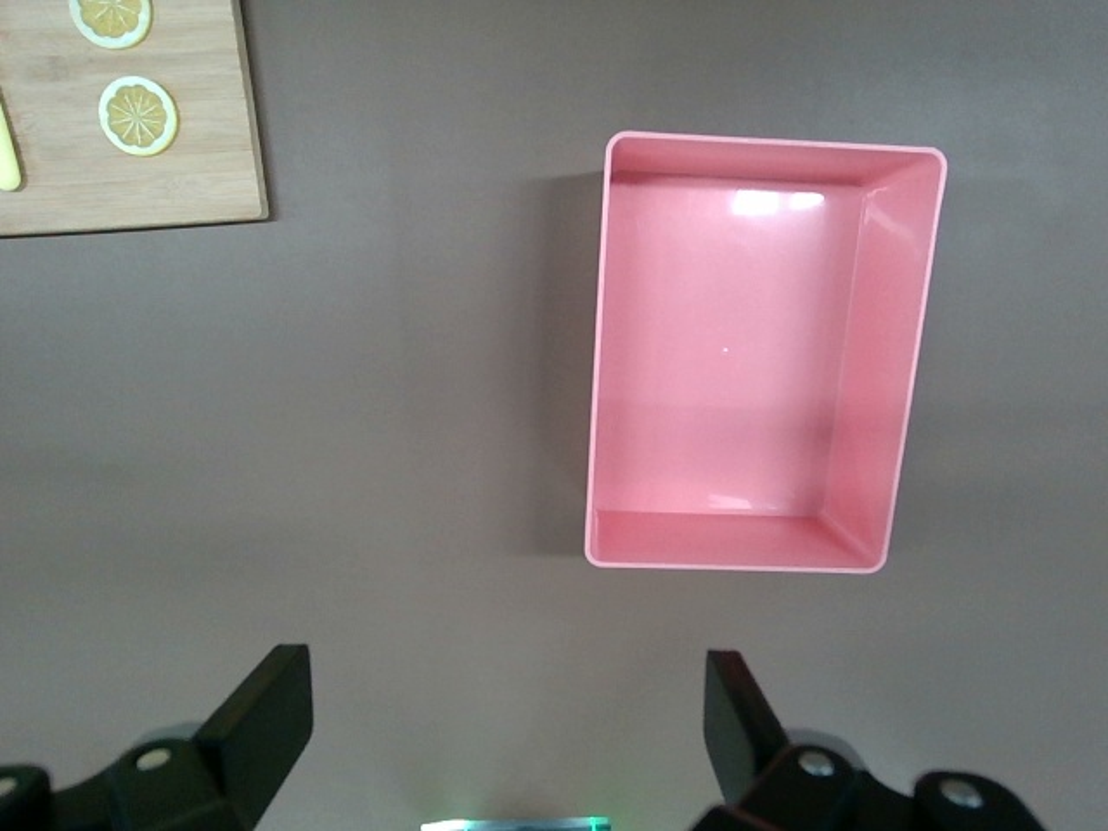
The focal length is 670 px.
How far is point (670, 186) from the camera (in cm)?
56.3
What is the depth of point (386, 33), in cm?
53.3
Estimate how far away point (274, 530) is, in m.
0.619
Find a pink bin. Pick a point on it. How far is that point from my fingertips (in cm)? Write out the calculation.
Where the fingertips would meet: pixel (514, 662), depth ≈ 16.4 cm
Pink bin: pixel (767, 264), depth ≈ 57.9 cm
Forward = object depth − fingertip depth = 57.9 − 16.4 = 41.5 cm
Right of the fingertips ≈ 19.2 cm
Down from the fingertips ≈ -19.3 cm
Distance = √(forward² + right² + down²) = √(41.5² + 19.2² + (-19.3)²) = 49.6 cm
